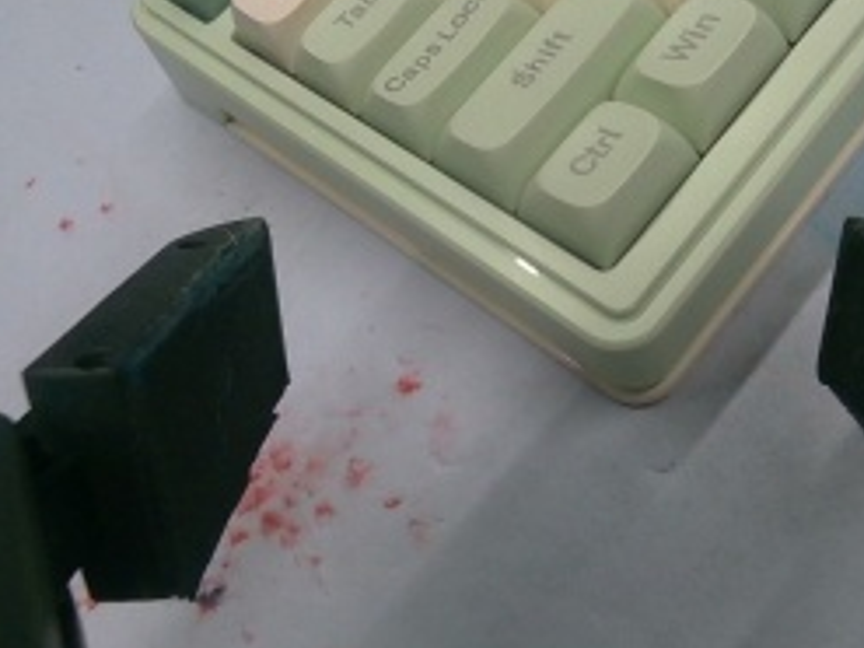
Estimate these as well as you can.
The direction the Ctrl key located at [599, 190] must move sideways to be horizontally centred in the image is left.
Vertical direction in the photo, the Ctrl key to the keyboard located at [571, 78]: up.
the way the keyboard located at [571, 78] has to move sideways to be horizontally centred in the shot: left.
